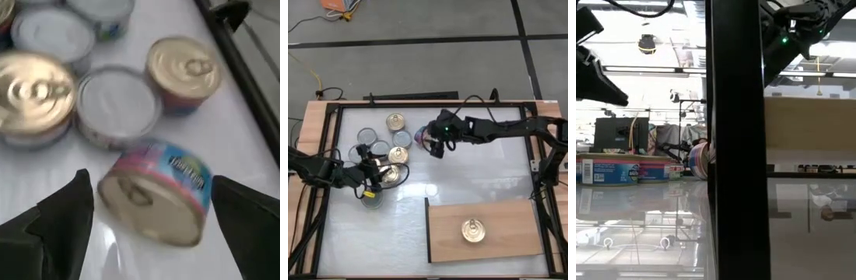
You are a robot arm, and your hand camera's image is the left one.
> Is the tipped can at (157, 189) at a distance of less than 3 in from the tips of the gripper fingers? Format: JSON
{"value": true}
